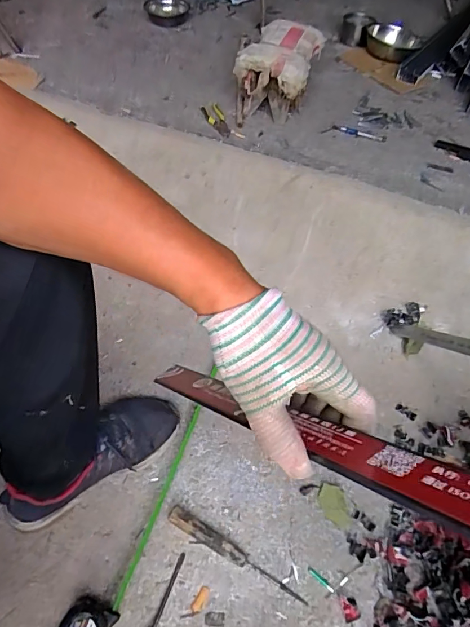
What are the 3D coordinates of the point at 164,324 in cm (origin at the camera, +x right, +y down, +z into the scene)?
(-14.7, 1.9, 86.5)

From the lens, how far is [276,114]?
4.521ft

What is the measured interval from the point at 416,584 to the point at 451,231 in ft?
2.495

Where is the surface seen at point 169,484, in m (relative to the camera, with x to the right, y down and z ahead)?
(-0.107, 0.272, 0.708)

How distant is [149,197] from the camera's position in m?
0.296

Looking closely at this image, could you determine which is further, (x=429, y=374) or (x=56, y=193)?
(x=429, y=374)

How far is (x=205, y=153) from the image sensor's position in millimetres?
1166

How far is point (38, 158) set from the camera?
0.828ft

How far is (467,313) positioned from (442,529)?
17.70 inches

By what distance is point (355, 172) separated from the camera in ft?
3.969

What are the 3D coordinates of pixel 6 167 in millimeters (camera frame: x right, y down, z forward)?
(-144, -92, 251)

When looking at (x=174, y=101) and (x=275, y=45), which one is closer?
(x=275, y=45)

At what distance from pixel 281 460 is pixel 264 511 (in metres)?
0.459

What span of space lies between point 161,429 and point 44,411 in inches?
11.13

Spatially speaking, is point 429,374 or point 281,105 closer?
point 429,374

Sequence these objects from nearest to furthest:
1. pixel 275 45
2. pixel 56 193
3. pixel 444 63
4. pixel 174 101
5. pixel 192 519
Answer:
pixel 56 193 < pixel 192 519 < pixel 275 45 < pixel 174 101 < pixel 444 63

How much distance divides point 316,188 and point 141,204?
35.20 inches

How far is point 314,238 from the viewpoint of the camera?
1003 millimetres

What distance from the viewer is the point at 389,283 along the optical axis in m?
0.955

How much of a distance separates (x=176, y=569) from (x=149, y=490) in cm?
11.5

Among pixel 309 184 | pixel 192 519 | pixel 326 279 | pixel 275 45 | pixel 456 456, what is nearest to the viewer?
pixel 192 519

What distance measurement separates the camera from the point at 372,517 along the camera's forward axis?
2.325 ft

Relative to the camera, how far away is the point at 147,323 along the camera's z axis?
865mm
